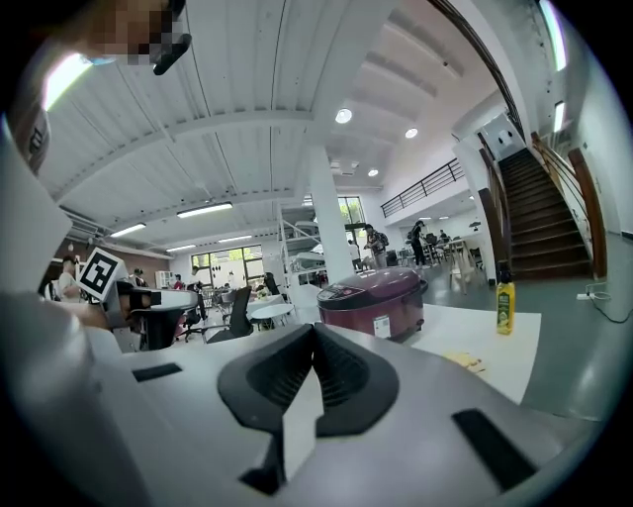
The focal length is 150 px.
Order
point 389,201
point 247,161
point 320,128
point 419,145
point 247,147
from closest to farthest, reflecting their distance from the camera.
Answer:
point 320,128
point 247,147
point 247,161
point 419,145
point 389,201

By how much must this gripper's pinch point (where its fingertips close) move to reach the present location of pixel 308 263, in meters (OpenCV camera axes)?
(-0.095, 0.110, 1.766)

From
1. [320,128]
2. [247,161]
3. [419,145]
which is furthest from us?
[419,145]

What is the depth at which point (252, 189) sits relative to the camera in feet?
9.805

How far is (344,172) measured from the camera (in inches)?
251.80

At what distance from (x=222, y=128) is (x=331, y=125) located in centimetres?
129.0

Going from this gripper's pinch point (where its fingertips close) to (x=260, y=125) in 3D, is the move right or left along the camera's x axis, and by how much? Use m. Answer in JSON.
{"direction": "left", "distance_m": 0.633}

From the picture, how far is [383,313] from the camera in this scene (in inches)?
13.70

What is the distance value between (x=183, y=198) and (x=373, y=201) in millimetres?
8418

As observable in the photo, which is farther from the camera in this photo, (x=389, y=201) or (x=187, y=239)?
(x=389, y=201)

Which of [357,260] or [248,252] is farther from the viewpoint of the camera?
[357,260]

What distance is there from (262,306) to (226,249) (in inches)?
164.57

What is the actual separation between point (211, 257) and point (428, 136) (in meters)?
10.304

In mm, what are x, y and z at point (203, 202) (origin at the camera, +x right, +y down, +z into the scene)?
(-2563, -1100, 2841)

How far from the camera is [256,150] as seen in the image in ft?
6.390

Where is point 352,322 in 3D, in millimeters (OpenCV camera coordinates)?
(95, 186, 363)

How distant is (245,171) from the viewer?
237.3cm

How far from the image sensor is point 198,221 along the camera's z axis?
11.919 ft

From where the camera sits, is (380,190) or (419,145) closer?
(419,145)

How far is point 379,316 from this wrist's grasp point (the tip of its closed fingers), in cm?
31.5

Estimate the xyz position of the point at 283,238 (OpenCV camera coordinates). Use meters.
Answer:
(-0.390, -0.152, 1.748)

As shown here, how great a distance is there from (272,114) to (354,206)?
7.139 metres

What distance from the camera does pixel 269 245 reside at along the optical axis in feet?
18.656

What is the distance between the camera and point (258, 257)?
5608 mm

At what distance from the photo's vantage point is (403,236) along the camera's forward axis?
7.946m

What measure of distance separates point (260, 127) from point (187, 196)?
2213 millimetres

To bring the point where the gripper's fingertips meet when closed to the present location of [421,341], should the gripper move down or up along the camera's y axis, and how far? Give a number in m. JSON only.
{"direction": "down", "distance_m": 0.236}
